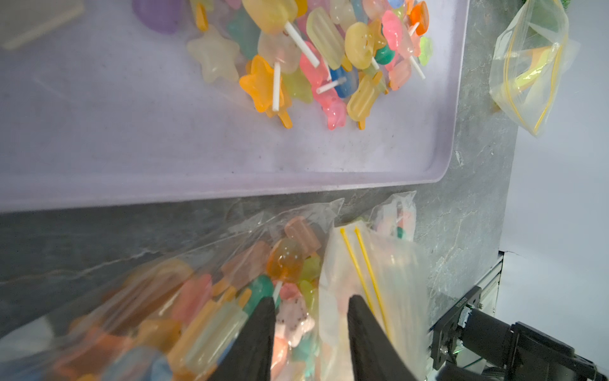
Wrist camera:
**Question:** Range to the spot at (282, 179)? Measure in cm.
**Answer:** 12.0 cm

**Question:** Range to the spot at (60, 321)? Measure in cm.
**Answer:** 7.6 cm

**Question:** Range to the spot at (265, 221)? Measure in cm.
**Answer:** 11.9 cm

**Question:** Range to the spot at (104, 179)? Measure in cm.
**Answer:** 7.6 cm

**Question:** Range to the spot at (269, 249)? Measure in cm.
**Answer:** 11.9 cm

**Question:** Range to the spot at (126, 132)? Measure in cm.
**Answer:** 7.9 cm

